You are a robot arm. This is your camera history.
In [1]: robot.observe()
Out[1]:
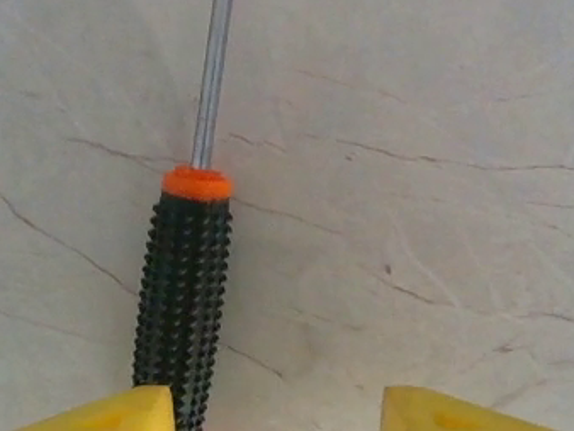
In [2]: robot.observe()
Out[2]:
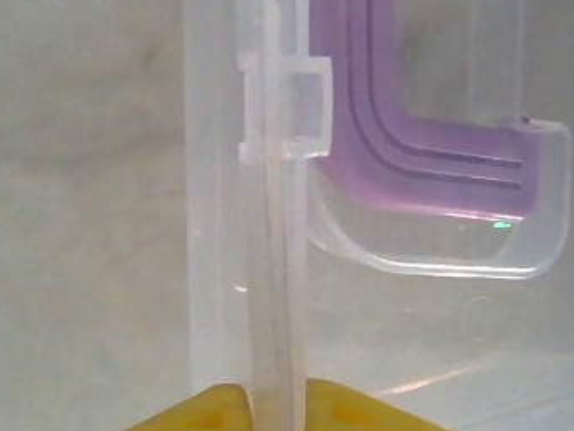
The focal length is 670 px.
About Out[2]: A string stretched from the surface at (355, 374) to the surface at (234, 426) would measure 99 mm.
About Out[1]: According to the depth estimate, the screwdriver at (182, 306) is 103 mm from the camera.
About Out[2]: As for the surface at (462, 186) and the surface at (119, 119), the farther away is the surface at (462, 186).
